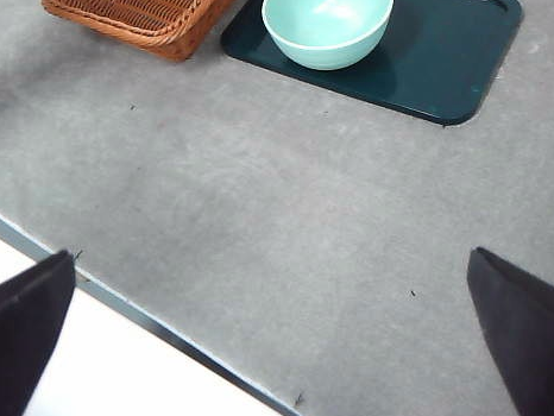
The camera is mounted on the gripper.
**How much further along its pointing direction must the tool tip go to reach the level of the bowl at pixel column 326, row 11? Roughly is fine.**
45 centimetres

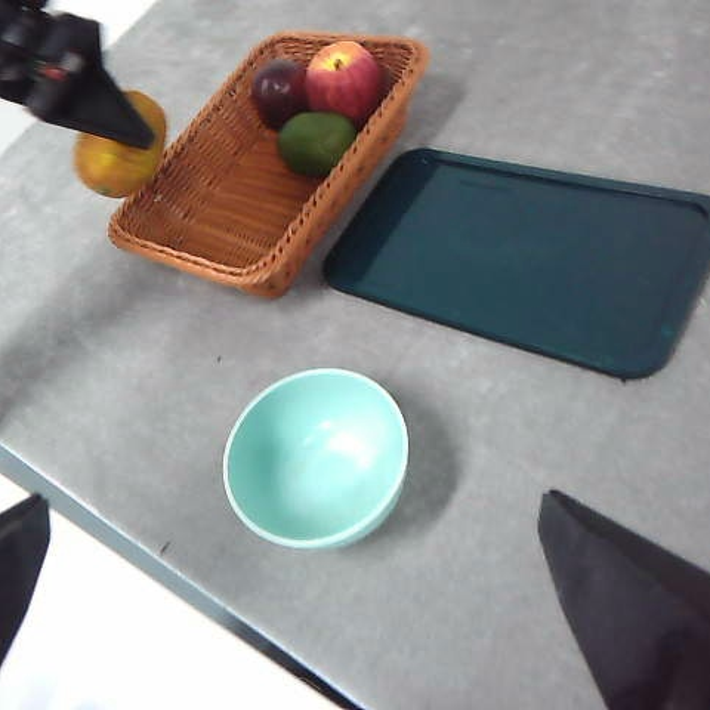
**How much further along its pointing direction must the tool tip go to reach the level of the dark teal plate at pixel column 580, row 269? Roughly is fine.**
37 centimetres

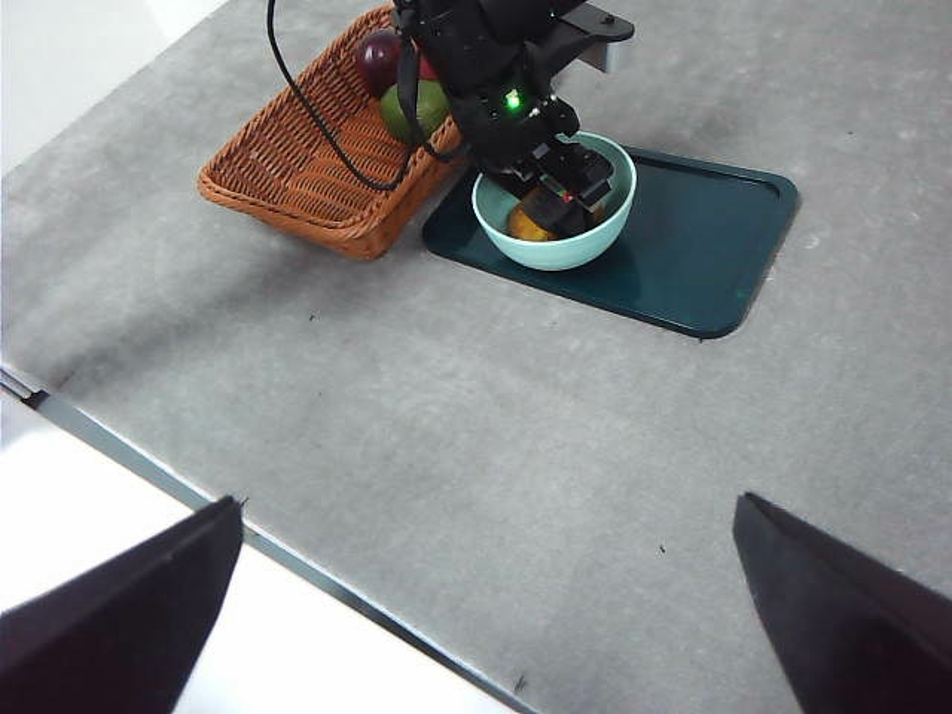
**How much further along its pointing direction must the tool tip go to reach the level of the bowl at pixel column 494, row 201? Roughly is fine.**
42 centimetres

